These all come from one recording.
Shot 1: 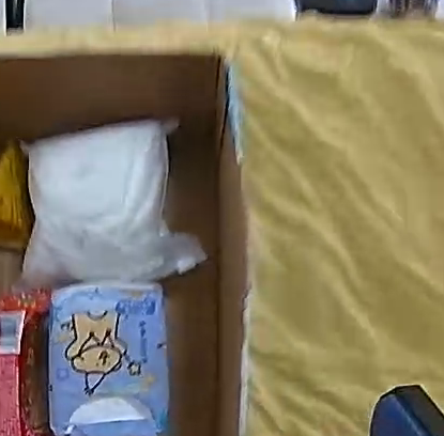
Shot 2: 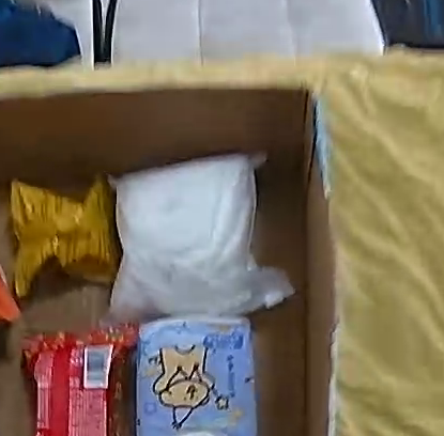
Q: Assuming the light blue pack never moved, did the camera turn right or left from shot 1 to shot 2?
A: left
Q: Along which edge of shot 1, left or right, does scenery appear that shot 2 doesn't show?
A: right
